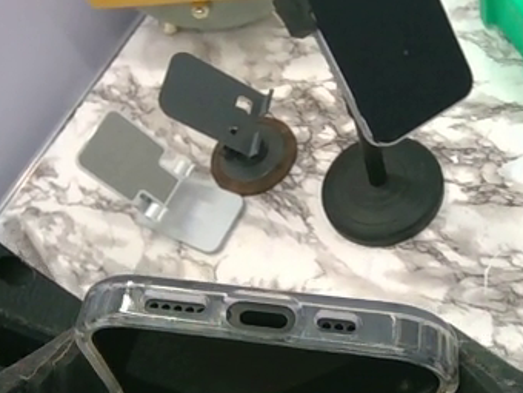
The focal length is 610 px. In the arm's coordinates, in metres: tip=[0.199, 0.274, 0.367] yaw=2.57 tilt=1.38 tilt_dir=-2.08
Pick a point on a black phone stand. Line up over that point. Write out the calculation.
Black phone stand: at (382, 193)
Where the gripper would land: (268, 339)
Error right in the image: about -0.014 m, after correcting for the viewing angle (in raw pixels, the point is right of the landing spot)
Error up in the image: about 0.255 m
Image right, in the arm's axes = (cos(yaw), sin(yaw)) = (cos(2.57), sin(2.57)) = (-0.841, 0.541)
Image up, in the arm's axes = (-sin(yaw), cos(yaw)) = (-0.541, -0.841)
Move = error right * image right + error up * image up = -0.014 * (-0.841, 0.541) + 0.255 * (-0.541, -0.841) = (-0.126, -0.222) m
Target = tip + move = (0.199, 0.274) + (-0.126, -0.222) = (0.073, 0.052) m
Distance to move = sqrt((-0.126)^2 + (-0.222)^2) = 0.255 m
Lined up to begin with (within 0.02 m)? 0.255 >= 0.02, so no
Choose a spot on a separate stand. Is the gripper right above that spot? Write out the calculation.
Separate stand: at (254, 151)
Where the gripper would land: (268, 339)
Error right in the image: about -0.120 m
Error up in the image: about 0.300 m
Image right, in the arm's axes = (cos(yaw), sin(yaw)) = (cos(2.57), sin(2.57)) = (-0.841, 0.541)
Image up, in the arm's axes = (-sin(yaw), cos(yaw)) = (-0.541, -0.841)
Move = error right * image right + error up * image up = -0.120 * (-0.841, 0.541) + 0.300 * (-0.541, -0.841) = (-0.061, -0.317) m
Target = tip + move = (0.199, 0.274) + (-0.061, -0.317) = (0.138, -0.043) m
Distance to move = sqrt((-0.061)^2 + (-0.317)^2) = 0.323 m
Lined up (within 0.02 m)? 0.323 >= 0.02, so no
